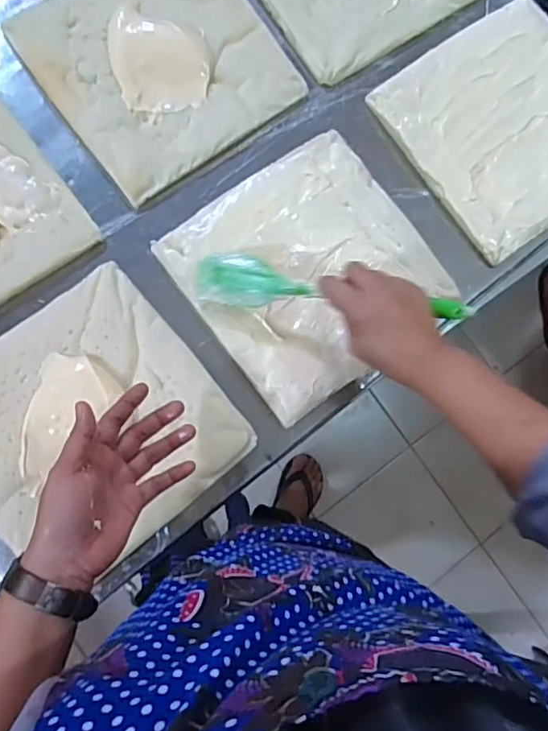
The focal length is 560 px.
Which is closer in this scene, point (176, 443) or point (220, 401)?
point (176, 443)

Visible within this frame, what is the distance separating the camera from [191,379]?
1.962ft

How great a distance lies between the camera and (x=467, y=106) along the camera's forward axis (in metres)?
0.67

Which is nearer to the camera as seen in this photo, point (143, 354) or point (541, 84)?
point (143, 354)

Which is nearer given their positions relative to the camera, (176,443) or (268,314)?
(176,443)

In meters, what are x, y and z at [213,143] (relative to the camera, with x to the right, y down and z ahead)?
(-0.068, -0.252, 0.640)

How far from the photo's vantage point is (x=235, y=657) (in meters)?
0.26

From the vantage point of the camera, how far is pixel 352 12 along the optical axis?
67.4 cm

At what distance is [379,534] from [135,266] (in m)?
1.04

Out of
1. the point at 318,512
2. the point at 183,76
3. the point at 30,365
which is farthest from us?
the point at 318,512

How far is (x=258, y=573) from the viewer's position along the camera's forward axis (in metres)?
0.39

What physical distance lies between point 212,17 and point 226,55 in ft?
0.16

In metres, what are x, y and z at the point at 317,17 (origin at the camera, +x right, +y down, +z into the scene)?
(0.053, -0.420, 0.676)

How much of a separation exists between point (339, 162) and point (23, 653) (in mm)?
558

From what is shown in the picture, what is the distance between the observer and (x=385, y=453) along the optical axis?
1442 millimetres

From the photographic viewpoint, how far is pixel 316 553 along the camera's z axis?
453mm

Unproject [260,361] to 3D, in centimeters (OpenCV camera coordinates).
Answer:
(-1.4, -0.5, 59.5)

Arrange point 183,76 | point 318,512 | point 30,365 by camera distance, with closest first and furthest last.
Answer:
point 30,365, point 183,76, point 318,512

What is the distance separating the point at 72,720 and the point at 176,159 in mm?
548

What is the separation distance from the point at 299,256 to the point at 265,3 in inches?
12.91

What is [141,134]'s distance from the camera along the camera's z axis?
62.7 cm

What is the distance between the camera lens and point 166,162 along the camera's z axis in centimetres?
62.6

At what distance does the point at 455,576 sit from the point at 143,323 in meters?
1.15
